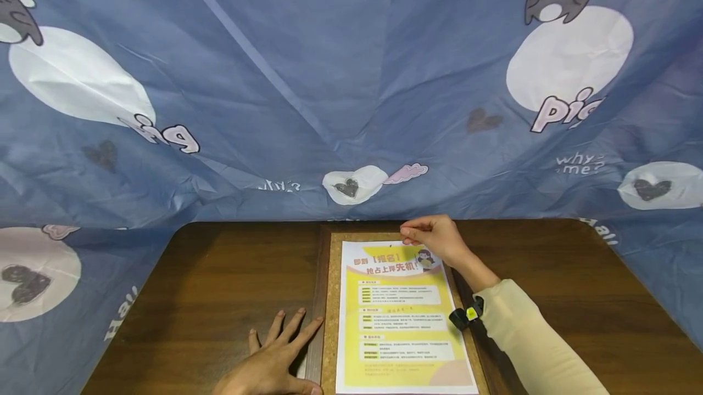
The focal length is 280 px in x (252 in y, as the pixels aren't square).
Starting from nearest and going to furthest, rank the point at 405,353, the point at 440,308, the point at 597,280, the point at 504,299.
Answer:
the point at 504,299 → the point at 405,353 → the point at 440,308 → the point at 597,280

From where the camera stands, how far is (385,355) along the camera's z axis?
446 millimetres

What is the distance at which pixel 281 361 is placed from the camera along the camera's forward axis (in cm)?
39.4

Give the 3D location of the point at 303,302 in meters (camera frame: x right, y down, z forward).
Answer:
(-0.098, 0.224, 0.533)

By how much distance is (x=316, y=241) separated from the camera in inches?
24.83

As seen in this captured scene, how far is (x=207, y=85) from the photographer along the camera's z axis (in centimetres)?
29.7

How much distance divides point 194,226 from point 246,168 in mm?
318

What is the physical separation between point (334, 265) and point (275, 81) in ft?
1.335

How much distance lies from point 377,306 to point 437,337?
0.114m

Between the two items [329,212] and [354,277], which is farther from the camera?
[329,212]

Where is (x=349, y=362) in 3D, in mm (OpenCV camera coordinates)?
(-7, 287, 434)

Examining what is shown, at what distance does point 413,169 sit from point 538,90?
0.229 m

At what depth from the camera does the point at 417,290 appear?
1.738ft

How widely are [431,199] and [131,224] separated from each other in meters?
0.533

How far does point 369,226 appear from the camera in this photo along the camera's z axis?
2.142 ft

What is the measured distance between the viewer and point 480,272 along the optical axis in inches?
15.81

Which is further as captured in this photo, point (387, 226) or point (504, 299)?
point (387, 226)

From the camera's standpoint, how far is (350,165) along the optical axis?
1.442 feet

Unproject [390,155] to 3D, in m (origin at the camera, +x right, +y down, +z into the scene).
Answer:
(0.060, -0.079, 0.459)

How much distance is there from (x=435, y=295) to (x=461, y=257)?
15.0 cm

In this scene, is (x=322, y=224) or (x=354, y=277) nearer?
(x=354, y=277)

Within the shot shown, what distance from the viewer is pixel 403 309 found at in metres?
0.504

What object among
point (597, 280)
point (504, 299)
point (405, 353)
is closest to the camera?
point (504, 299)
